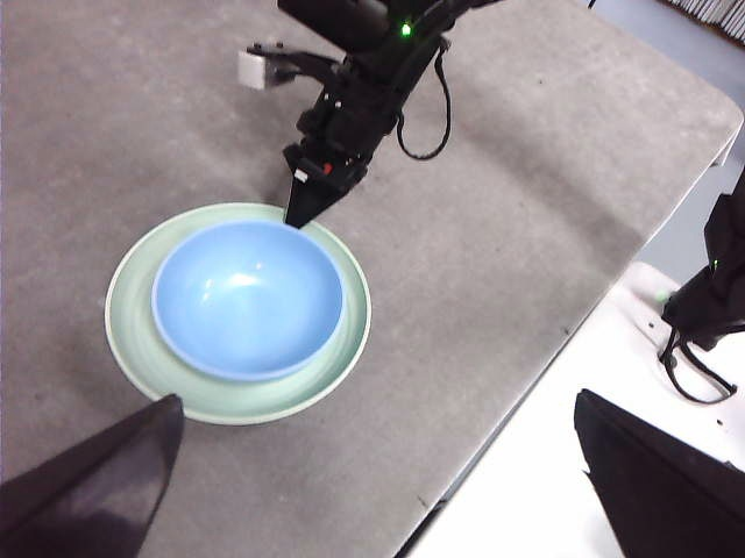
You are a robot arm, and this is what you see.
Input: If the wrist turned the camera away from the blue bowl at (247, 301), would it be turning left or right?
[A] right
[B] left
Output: [A]
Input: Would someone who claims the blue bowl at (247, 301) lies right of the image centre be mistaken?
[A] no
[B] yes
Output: [B]
